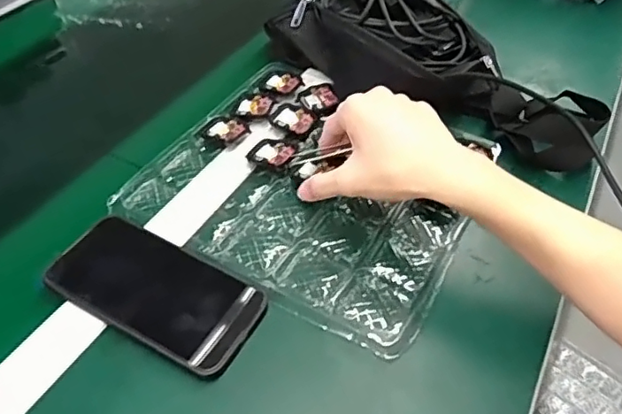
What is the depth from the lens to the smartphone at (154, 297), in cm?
44.7
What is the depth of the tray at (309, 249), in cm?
55.1
